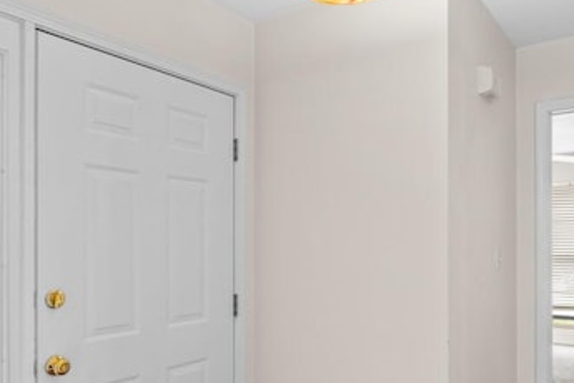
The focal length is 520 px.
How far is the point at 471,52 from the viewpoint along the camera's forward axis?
224 cm

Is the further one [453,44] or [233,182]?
[233,182]

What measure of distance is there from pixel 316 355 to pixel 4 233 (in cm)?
131

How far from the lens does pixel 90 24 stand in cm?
199

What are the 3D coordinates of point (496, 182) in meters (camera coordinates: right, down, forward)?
(1.02, -0.04, 2.47)

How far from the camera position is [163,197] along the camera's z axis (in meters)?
2.16

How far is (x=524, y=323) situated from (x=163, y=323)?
189cm

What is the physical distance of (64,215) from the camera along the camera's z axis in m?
1.85

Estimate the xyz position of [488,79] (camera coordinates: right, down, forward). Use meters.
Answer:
(0.87, -0.48, 2.25)

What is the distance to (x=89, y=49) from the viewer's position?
6.53 feet

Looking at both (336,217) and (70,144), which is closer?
(70,144)

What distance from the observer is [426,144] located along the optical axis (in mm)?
2018

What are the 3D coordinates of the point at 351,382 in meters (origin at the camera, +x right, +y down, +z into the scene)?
(0.28, 0.82, 2.15)

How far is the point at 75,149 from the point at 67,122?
9 centimetres

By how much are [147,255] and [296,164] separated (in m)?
0.79

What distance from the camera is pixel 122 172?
2031mm

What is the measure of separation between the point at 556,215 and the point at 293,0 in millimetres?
5180

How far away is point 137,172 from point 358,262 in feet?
3.14

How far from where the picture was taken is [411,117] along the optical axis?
81.5 inches

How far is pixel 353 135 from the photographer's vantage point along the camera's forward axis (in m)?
2.25
